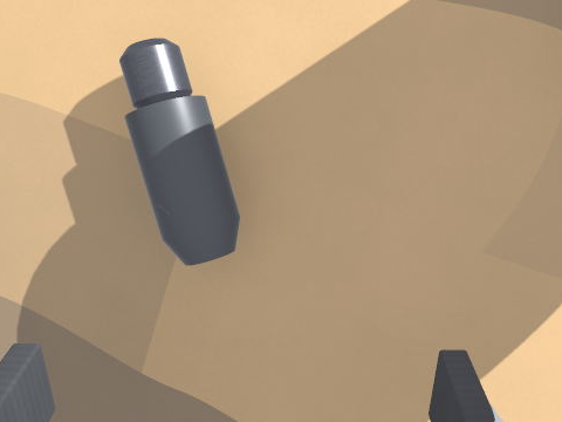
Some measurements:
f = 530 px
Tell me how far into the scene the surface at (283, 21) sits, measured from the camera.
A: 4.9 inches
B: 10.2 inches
A: 4.9 inches

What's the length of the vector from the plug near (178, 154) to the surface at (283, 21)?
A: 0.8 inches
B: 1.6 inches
B: 1.6 inches

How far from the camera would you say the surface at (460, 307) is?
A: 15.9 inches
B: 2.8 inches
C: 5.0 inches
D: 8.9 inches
C: 5.0 inches

